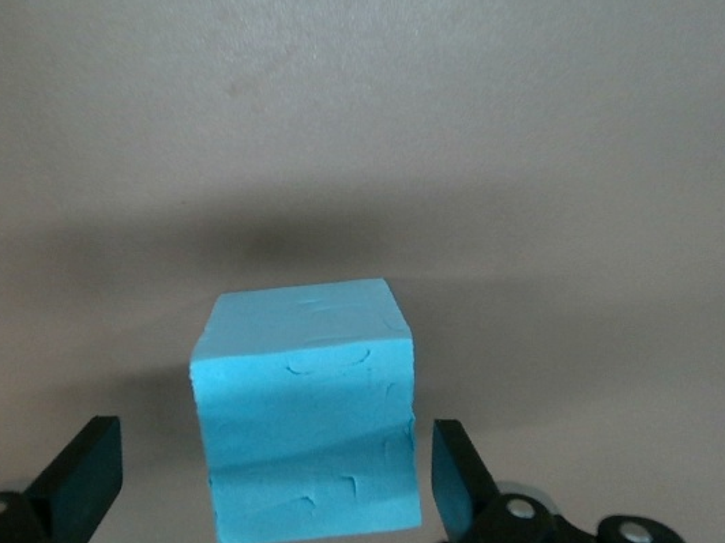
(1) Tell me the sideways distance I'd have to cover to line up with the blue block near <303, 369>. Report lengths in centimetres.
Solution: 0.8 cm to the right.
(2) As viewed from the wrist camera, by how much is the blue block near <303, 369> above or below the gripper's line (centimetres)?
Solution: Just 2.8 cm up.
